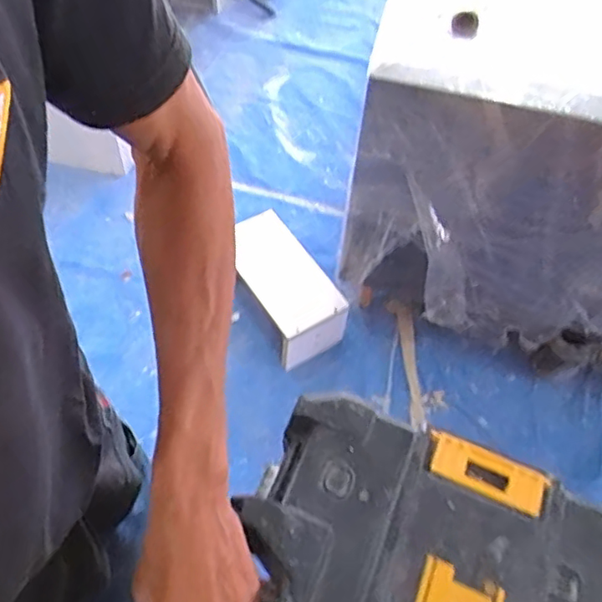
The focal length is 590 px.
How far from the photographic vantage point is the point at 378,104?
1.135m

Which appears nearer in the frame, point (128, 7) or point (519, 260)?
point (128, 7)

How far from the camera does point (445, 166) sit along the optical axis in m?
1.151

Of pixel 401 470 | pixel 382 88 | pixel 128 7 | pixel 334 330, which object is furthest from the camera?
pixel 334 330

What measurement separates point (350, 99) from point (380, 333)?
3.285 ft

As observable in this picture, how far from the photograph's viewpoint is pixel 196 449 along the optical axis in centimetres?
39.7

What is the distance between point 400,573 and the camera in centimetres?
41.8

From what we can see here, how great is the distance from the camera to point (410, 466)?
1.488 feet

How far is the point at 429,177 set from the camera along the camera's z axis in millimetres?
1176

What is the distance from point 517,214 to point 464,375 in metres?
0.480

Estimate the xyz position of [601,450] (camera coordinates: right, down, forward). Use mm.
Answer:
(770, 382, 1535)

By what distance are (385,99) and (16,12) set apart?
38.93 inches

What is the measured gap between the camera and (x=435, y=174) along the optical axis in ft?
3.835

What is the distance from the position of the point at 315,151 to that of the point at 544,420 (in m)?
1.109

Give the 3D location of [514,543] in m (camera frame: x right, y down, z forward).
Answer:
(0.157, 0.178, 0.440)

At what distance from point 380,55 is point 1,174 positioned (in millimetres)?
1033

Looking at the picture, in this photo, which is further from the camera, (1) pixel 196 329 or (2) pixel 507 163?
(2) pixel 507 163

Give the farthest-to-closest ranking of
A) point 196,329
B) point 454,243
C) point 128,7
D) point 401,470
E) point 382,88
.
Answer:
point 454,243 → point 382,88 → point 401,470 → point 196,329 → point 128,7

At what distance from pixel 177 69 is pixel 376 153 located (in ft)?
2.936

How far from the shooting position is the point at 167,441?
0.400 meters

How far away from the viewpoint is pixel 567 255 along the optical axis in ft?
4.235

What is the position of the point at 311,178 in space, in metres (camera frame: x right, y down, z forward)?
(0.035, -0.408, 1.954)
